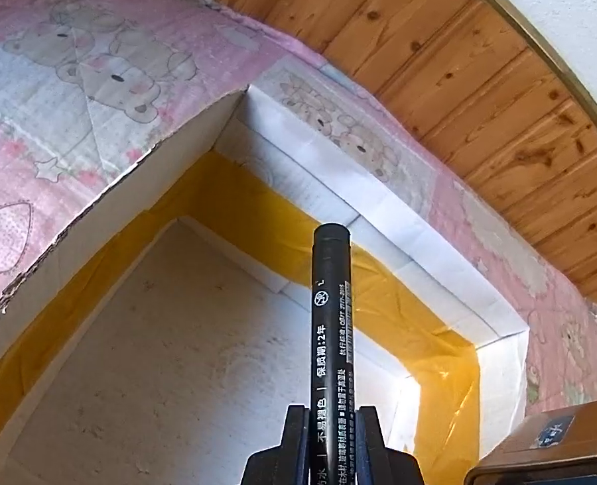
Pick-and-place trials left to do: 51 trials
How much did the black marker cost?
The photo can't show what the marker cost, so I can't tell.

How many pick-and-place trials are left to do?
There are 51 trials left to do.

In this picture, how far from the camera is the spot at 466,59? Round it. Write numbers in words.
forty-seven centimetres

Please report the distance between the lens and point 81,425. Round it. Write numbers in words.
eighteen centimetres

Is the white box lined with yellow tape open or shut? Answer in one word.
Open

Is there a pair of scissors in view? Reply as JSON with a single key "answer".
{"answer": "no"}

